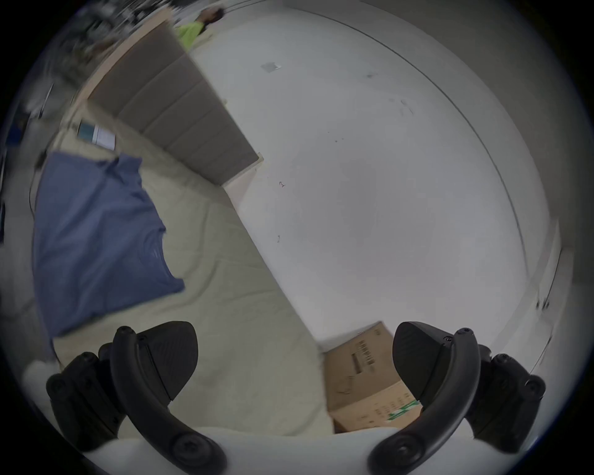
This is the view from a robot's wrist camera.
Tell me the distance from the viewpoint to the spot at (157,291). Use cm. 30.9 centimetres.
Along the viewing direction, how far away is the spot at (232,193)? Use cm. 129.3 centimetres, roughly.
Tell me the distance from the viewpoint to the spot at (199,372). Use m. That's 0.272 metres.
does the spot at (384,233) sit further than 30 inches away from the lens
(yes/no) yes
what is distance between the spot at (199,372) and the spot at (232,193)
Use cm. They're about 124.1 centimetres apart.
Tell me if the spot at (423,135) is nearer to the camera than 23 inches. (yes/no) no
